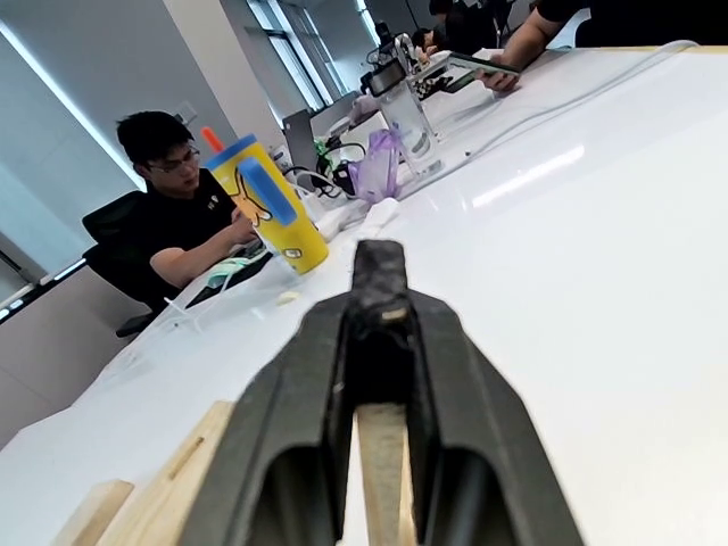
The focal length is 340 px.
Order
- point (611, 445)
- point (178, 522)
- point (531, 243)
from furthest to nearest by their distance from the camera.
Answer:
point (531, 243) > point (178, 522) > point (611, 445)

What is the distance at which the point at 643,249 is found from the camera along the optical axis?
235 millimetres

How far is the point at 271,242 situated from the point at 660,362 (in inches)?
19.93

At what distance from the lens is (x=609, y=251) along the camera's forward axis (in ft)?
0.819

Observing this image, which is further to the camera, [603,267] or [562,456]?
[603,267]

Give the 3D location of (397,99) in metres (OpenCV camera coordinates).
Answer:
(0.048, -0.310, 0.563)

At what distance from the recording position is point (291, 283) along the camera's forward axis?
0.561 metres

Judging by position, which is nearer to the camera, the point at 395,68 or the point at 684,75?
the point at 684,75

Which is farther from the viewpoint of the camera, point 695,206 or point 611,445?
point 695,206

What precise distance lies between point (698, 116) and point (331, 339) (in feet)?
1.439

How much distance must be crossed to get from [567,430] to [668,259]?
0.134m

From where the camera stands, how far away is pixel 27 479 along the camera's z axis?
1.593ft

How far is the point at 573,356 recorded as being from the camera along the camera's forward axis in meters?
0.201

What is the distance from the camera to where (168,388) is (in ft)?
1.587

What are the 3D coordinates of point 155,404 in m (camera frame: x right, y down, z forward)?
(-0.285, 0.153, 0.463)

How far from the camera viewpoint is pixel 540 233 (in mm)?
311

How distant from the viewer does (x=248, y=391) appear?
0.210 ft

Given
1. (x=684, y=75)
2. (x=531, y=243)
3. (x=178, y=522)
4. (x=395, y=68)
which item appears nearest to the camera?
(x=178, y=522)

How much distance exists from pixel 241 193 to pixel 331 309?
48.3 cm

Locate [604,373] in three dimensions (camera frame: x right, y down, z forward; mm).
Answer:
(126, 44, 184)

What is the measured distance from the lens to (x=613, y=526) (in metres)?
0.136

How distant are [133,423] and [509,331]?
1.577 feet

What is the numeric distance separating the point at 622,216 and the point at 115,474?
54.5 centimetres
